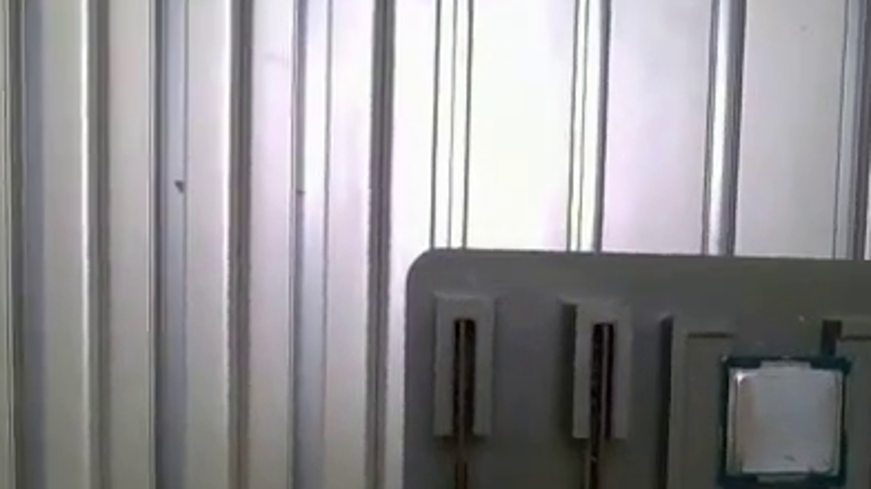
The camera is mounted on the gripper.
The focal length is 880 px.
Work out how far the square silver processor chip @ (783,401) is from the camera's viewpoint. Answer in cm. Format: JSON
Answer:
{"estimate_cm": 24.0}
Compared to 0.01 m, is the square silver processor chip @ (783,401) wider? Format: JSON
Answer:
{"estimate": true}
